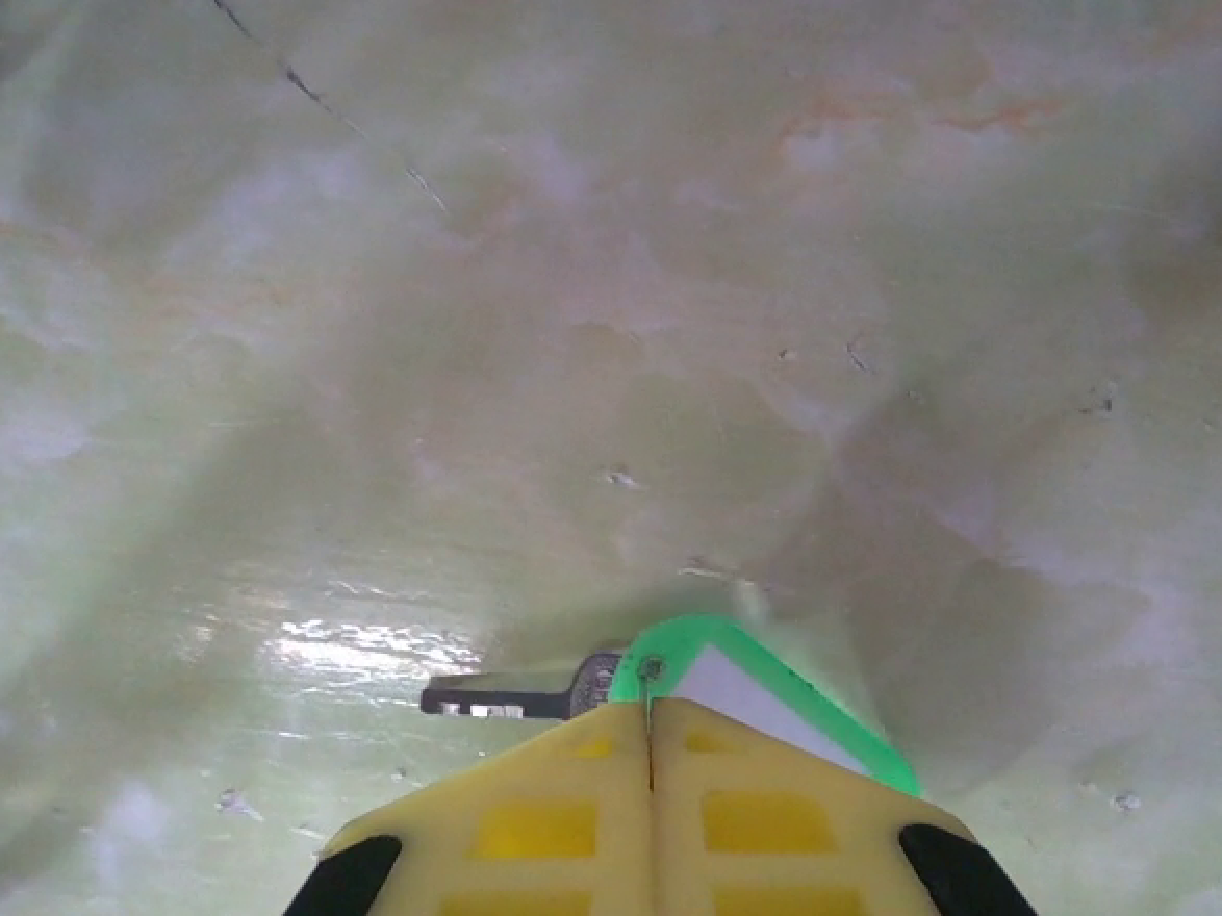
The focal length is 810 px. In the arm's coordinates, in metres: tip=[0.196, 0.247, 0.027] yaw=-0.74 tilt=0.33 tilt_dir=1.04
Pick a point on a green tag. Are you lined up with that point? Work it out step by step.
Green tag: pixel (771, 692)
Where the gripper would land: (656, 694)
Error right in the picture ~ 0.015 m
Error up in the picture ~ 0.000 m
Picture right, in the arm's axes = (cos(yaw), sin(yaw)) = (cos(-0.74), sin(-0.74)) = (0.738, -0.674)
Picture up, in the arm's axes = (-sin(yaw), cos(yaw)) = (0.674, 0.738)
Move = error right * picture right + error up * picture up = 0.015 * (0.738, -0.674) + 0.000 * (0.674, 0.738) = (0.011, -0.010) m
Goal = tip + move = (0.196, 0.247) + (0.011, -0.010) = (0.207, 0.237) m
Length of the move = sqrt(0.011**2 + (-0.010)**2) = 0.015 m
Lined up (within 0.02 m)? 0.015 < 0.02, so yes
